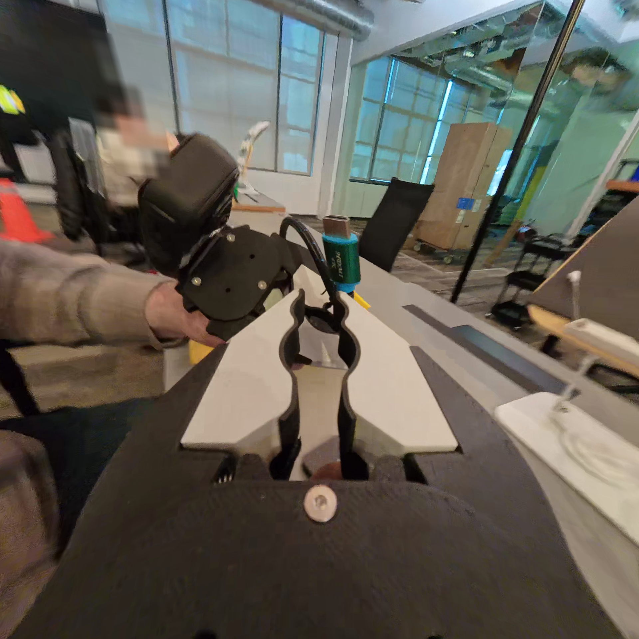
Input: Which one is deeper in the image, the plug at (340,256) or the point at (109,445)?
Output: point at (109,445)
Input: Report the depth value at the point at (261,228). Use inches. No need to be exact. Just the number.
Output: 55
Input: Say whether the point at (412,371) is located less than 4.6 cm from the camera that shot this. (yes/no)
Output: No
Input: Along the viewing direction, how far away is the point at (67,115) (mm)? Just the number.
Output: 2461
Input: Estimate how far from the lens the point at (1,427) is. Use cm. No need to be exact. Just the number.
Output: 32
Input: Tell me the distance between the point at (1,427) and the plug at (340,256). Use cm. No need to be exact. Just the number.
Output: 45
